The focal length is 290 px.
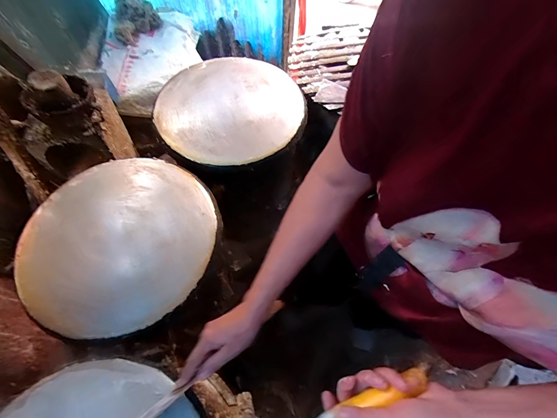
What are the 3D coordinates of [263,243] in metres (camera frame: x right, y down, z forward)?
(-0.056, 0.132, 1.099)

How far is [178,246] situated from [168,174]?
0.180 metres

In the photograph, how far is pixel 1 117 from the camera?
0.727 meters

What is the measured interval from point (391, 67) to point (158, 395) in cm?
54.6

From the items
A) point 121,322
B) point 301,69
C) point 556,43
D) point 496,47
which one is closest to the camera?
point 556,43

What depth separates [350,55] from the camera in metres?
0.944

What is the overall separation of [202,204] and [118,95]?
62.3cm

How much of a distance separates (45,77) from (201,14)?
0.949 meters

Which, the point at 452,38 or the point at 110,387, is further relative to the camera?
the point at 110,387

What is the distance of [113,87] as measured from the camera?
969 millimetres

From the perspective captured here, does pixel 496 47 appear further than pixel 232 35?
No

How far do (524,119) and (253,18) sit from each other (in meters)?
1.612

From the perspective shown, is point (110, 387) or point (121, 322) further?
point (121, 322)

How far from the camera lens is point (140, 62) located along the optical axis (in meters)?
1.093

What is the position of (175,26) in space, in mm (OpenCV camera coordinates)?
(-427, -752, 1208)

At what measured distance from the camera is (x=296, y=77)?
90.3 cm

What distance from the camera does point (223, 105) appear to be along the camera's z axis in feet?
2.476

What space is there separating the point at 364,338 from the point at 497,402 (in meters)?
0.983

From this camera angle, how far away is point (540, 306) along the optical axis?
0.832 feet

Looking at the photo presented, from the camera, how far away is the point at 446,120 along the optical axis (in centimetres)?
23.2

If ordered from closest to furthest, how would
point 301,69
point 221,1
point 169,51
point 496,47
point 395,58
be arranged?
point 496,47
point 395,58
point 301,69
point 169,51
point 221,1

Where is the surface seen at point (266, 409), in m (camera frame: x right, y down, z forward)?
(-0.048, 0.790, 1.148)

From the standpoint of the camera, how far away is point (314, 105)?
0.833 metres
